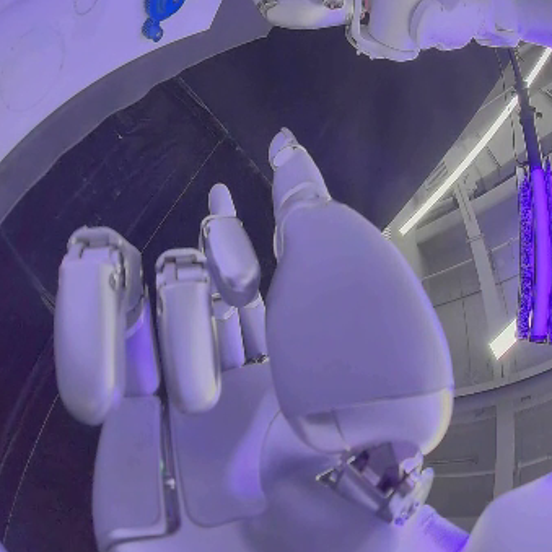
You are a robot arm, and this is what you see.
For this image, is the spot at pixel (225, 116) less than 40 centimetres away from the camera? Nope.
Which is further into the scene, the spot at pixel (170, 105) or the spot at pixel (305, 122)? The spot at pixel (305, 122).
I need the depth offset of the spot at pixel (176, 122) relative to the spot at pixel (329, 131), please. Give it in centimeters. Approx. -27.6 centimetres.
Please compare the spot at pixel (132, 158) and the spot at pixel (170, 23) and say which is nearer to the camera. The spot at pixel (170, 23).
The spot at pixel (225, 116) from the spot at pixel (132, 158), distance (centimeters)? Approx. 44.2 centimetres.
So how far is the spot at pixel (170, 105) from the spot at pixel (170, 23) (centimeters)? Approx. 56.7 centimetres.
